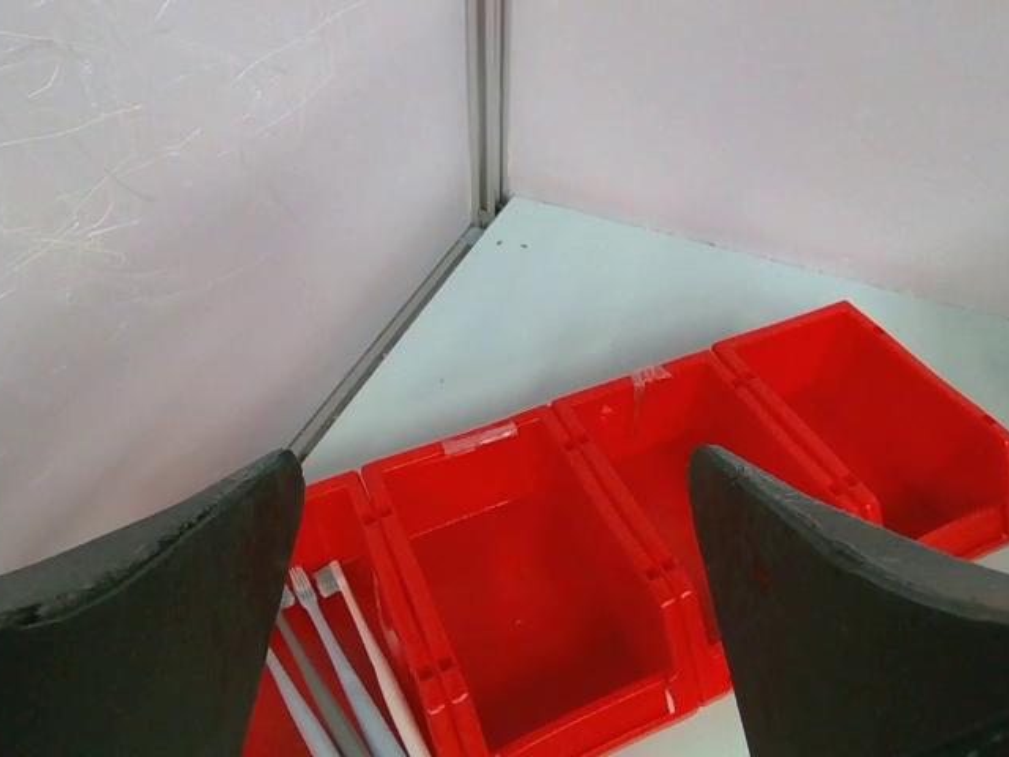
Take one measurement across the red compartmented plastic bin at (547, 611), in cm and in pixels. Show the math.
Actual size ≈ 11.7 cm
Opposite edges: (423, 631), (644, 551)
Apparent size = √((644 − 423)² + (631 − 551)²) = 235 px
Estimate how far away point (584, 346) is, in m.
0.571
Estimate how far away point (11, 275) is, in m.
0.303
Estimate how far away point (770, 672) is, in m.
0.104
